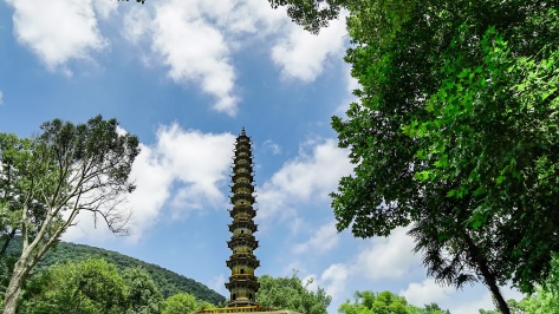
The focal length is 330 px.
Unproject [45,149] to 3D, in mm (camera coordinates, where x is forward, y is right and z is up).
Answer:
(16699, -12601, 410)

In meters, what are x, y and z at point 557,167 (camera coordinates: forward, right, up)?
(5.64, 4.20, -0.15)

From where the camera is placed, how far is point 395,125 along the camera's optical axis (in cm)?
879

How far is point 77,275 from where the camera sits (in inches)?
954

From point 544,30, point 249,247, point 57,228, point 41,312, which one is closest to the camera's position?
point 544,30

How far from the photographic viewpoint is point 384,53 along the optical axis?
8393mm

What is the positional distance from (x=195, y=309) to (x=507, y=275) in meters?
35.0

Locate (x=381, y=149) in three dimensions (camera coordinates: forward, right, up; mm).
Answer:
(8722, 2480, 197)

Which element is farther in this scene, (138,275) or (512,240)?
(138,275)

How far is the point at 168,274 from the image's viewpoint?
251 feet

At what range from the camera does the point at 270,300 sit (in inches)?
1647

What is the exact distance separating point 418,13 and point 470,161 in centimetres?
460

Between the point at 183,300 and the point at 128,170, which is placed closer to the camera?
the point at 128,170

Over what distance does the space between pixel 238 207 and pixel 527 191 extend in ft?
84.9

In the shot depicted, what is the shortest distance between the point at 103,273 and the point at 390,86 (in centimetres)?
2609

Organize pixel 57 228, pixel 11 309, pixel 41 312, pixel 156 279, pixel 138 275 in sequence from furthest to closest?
pixel 156 279 → pixel 138 275 → pixel 41 312 → pixel 57 228 → pixel 11 309

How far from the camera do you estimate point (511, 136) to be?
5.20 metres

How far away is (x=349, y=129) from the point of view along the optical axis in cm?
936

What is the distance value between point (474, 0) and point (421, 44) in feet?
4.52

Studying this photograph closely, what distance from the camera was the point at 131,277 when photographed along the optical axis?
33.8 metres

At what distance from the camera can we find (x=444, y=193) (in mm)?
9010

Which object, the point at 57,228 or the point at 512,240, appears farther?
the point at 57,228

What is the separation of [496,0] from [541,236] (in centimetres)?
488
